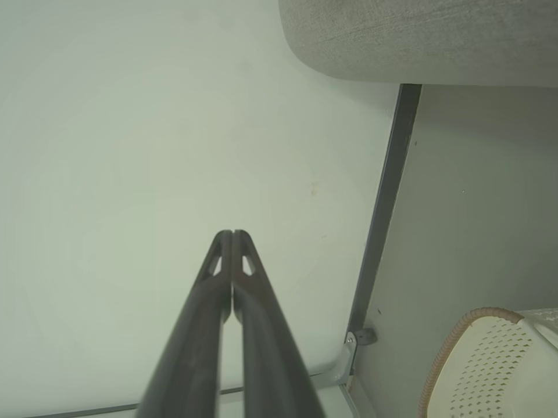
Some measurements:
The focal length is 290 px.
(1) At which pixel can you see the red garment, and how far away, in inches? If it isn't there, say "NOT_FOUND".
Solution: NOT_FOUND
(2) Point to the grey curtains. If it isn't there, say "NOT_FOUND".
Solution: NOT_FOUND
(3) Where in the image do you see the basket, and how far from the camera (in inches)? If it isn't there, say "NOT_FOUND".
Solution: (x=500, y=360), 16.9in
